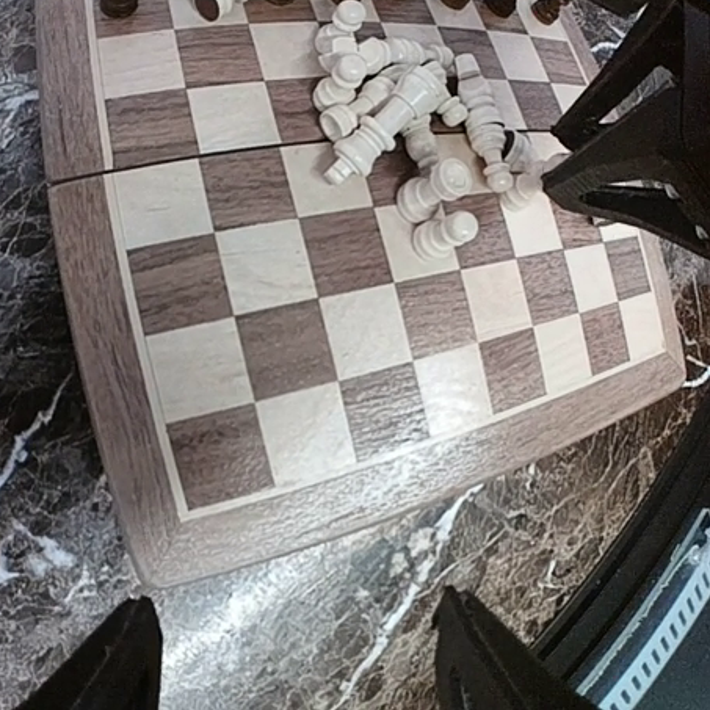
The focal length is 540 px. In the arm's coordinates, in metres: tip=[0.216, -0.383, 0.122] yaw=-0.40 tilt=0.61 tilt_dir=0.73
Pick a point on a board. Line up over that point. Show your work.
Board: at (301, 383)
Where the gripper would land: (226, 531)
Gap right in the image ≈ 0.026 m
Gap up in the image ≈ 0.049 m
Image right, in the arm's axes = (cos(yaw), sin(yaw)) = (cos(-0.40), sin(-0.40)) = (0.921, -0.389)
Image up, in the arm's axes = (-sin(yaw), cos(yaw)) = (0.389, 0.921)
Move = gap right × image right + gap up × image up = 0.026 × (0.921, -0.389) + 0.049 × (0.389, 0.921) = (0.043, 0.035) m
New position = tip + move = (0.216, -0.383) + (0.043, 0.035) = (0.259, -0.348) m
Length of the move = √(0.043² + 0.035²) = 0.055 m
Lined up already (within 0.02 m)? 0.055 ≥ 0.02, so no
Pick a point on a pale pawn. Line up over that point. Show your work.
Pale pawn: at (447, 181)
Where the gripper would land: (226, 531)
Gap right in the image ≈ 0.069 m
Gap up in the image ≈ 0.115 m
Image right, in the arm's axes = (cos(yaw), sin(yaw)) = (cos(-0.40), sin(-0.40)) = (0.921, -0.389)
Image up, in the arm's axes = (-sin(yaw), cos(yaw)) = (0.389, 0.921)
Move = gap right × image right + gap up × image up = 0.069 × (0.921, -0.389) + 0.115 × (0.389, 0.921) = (0.108, 0.079) m
New position = tip + move = (0.216, -0.383) + (0.108, 0.079) = (0.324, -0.304) m
Length of the move = √(0.108² + 0.079²) = 0.134 m
Lined up already (within 0.02 m)? 0.134 ≥ 0.02, so no
